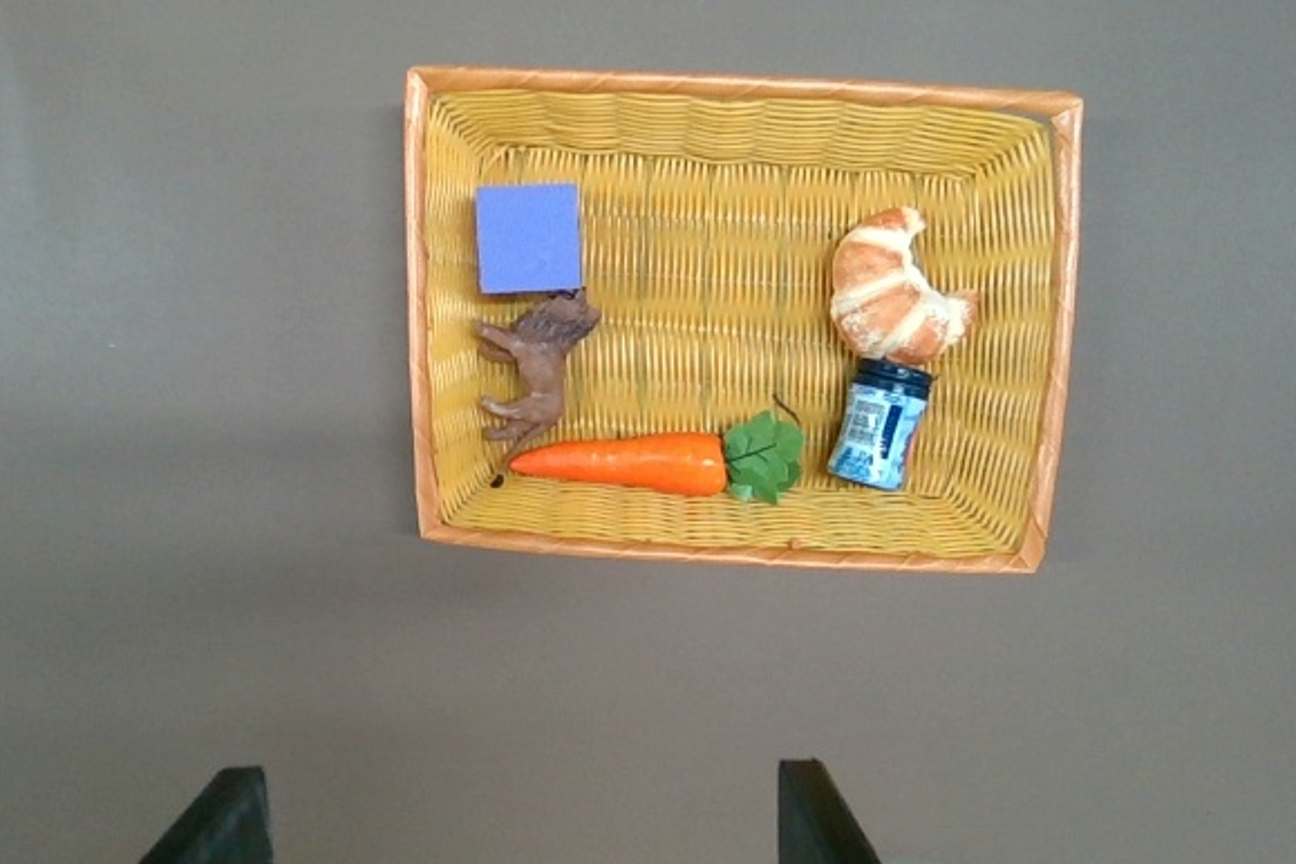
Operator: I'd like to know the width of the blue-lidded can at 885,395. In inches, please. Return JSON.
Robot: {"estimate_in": 1.7}
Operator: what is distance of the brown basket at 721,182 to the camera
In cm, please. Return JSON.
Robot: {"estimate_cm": 56.1}
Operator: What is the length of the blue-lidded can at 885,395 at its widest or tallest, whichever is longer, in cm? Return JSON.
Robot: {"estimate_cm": 7.9}
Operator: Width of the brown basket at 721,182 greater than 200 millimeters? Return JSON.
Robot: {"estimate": true}
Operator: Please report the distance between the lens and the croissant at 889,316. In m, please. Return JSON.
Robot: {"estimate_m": 0.530}
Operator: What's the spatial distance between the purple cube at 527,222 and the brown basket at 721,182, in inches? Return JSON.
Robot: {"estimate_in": 5.5}
